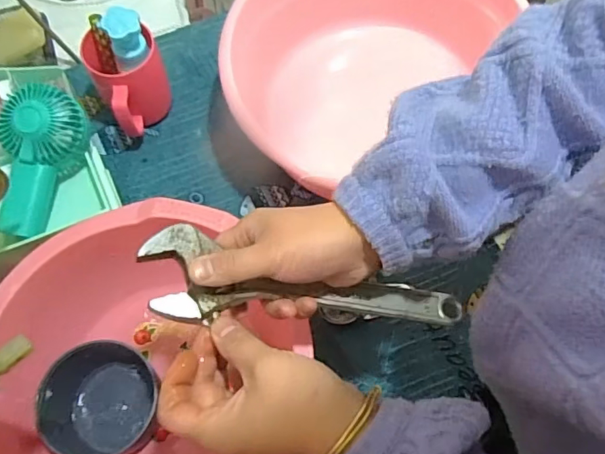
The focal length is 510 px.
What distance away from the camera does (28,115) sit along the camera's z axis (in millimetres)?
459

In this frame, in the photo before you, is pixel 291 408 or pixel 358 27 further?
pixel 358 27

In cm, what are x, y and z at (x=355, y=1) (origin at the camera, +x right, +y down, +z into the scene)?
(6.7, -28.2, 65.6)

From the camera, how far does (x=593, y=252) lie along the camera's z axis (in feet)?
0.792

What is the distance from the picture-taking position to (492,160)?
28.9cm

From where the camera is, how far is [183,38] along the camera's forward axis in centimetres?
69.3

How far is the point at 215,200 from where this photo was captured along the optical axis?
2.011 ft

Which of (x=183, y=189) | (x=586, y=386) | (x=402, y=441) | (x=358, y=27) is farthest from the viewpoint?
(x=358, y=27)

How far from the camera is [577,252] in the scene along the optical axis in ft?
0.824

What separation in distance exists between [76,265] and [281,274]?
27.4 cm

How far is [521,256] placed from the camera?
30.2cm

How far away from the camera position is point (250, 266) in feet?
1.034

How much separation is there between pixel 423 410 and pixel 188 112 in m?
0.506

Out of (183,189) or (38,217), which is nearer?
(38,217)

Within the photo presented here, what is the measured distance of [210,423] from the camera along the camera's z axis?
275 millimetres

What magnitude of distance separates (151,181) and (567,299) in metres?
0.497

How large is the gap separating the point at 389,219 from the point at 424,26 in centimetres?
44.9

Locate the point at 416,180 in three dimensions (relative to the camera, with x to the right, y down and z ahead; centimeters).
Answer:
(6.5, -2.6, 28.9)

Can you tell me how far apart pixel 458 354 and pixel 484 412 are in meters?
0.268

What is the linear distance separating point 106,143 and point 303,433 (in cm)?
49.3

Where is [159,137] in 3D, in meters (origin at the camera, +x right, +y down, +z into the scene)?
(-0.179, -0.110, 0.646)

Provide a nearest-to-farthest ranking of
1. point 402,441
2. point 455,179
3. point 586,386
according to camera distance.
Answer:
point 586,386 → point 402,441 → point 455,179
